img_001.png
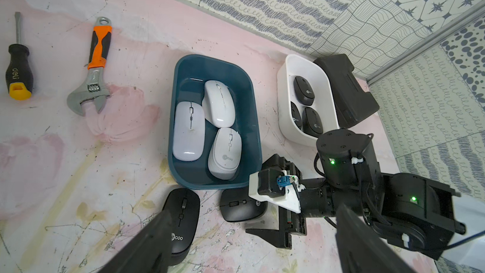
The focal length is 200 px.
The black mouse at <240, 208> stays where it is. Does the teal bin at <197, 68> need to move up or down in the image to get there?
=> down
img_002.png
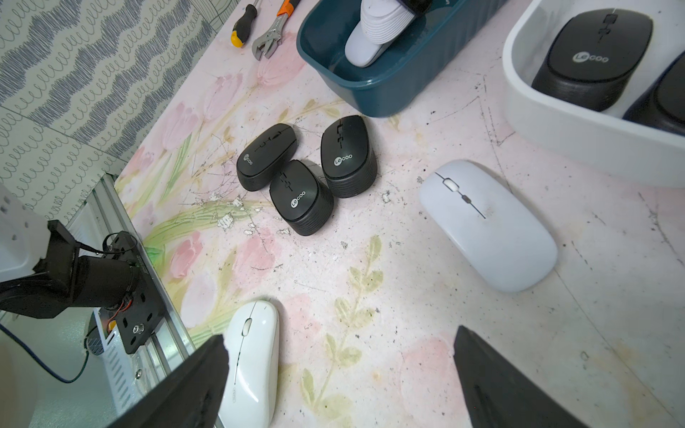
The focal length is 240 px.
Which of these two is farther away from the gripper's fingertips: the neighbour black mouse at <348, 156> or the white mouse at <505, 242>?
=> neighbour black mouse
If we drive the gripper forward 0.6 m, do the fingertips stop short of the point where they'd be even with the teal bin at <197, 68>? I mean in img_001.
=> no
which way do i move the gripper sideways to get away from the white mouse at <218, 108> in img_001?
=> right
